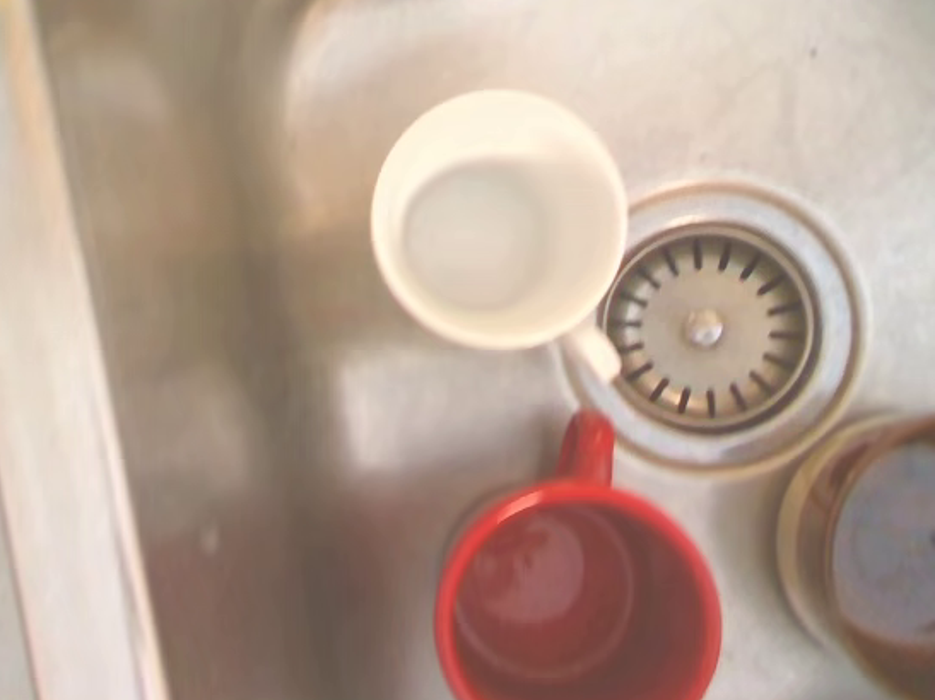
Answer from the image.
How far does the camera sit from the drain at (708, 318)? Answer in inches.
Approx. 16.8 in.
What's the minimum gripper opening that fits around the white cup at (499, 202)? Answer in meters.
Approx. 0.086 m.
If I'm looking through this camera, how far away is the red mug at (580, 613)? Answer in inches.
Approx. 16.7 in.
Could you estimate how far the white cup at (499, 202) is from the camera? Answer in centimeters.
Approx. 41.2 cm.
